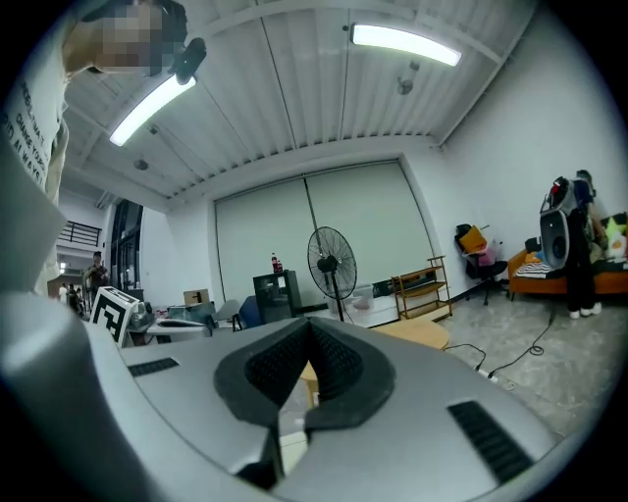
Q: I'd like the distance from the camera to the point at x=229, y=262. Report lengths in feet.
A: 7.6
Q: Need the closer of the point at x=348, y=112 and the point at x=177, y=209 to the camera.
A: point at x=348, y=112
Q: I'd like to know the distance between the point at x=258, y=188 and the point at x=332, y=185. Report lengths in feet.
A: 4.1
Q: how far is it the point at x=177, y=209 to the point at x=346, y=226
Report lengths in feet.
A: 10.8
